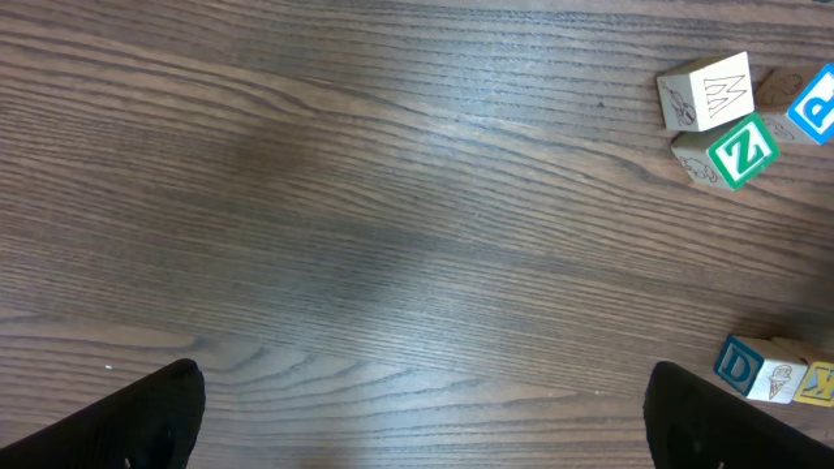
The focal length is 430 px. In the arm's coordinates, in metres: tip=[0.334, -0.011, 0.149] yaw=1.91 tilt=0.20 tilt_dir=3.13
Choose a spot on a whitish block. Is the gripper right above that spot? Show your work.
Whitish block: pixel (705, 89)
Spot straight below the gripper: (398, 221)
Offset right in the picture ≈ 0.150 m
Offset up in the picture ≈ 0.073 m
Picture right, in the arm's axes = (cos(yaw), sin(yaw)) = (cos(1.91), sin(1.91)) = (-0.333, 0.943)
Picture up, in the arm's axes = (-sin(yaw), cos(yaw)) = (-0.943, -0.333)
Move = offset right × picture right + offset up × picture up = 0.150 × (-0.333, 0.943) + 0.073 × (-0.943, -0.333) = (-0.119, 0.117) m
New position = tip + move = (0.334, -0.011) + (-0.119, 0.117) = (0.215, 0.106) m
Distance to move = √((-0.119)² + 0.117²) = 0.167 m
Lined up (within 0.02 m)? 0.167 ≥ 0.02, so no
